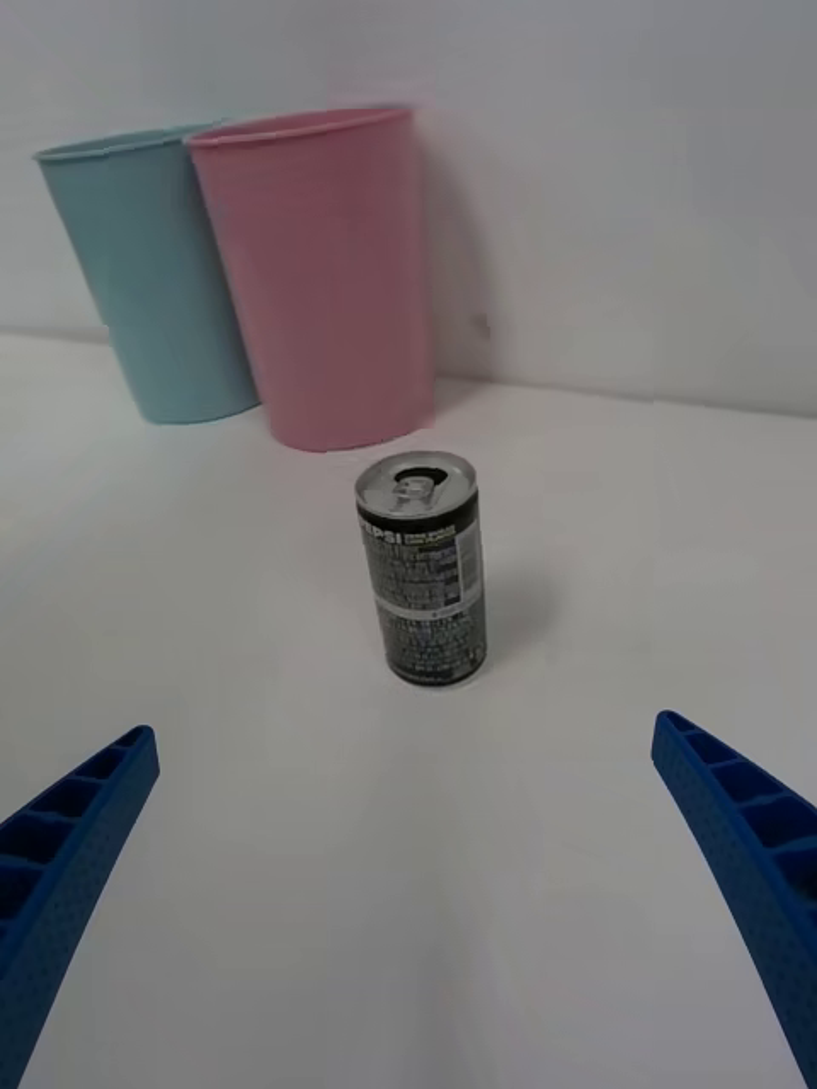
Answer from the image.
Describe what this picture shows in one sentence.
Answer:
An opened black Pepsi can stands on a white surface between two blue gripper fingers, with a pink bin and a light blue bin behind it against a white wall.
Planning a pinch grasp on the can at (424, 565): how wide is it (meters)? Answer in a sentence.
Answer:
The span of the can at (424, 565) from edge to edge is 0.050 m.
From where this photo was taken, how far away is the can at (424, 565) (meters)? Answer in a sentence.
Answer:
The depth of the can at (424, 565) is 0.279 m.
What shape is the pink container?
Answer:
A tapered cylinder, wider at the top
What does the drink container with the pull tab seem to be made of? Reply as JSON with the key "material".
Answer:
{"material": "metal"}
